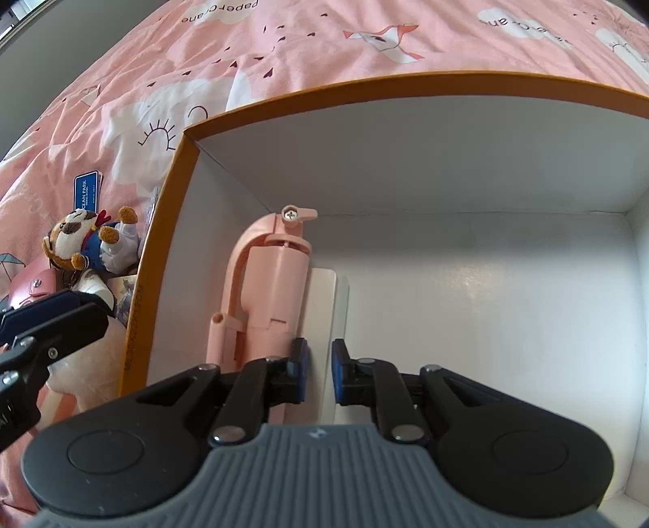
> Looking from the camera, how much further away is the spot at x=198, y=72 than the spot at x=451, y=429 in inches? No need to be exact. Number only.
9
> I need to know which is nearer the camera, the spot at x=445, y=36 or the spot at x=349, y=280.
spot at x=349, y=280
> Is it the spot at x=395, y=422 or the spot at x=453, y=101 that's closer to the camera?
spot at x=395, y=422
